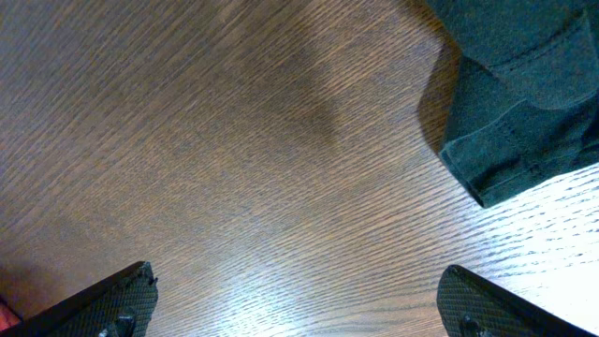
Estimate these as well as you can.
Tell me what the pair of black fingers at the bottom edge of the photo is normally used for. They are gripper fingers, normally used for grasping and holding objects.
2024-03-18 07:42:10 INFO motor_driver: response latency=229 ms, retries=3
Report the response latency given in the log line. 229 ms
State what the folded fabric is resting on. The fabric is resting on a brown wood-grain surface.
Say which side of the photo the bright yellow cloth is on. There is no bright yellow cloth; the cloth on the right side is a dark teal colour.
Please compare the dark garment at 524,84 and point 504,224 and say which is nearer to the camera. the dark garment at 524,84
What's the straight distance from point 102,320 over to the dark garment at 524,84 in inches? 5.4 in
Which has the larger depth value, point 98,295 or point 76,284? point 76,284
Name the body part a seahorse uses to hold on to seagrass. A seahorse uses its curled tail to hold on to seagrass.
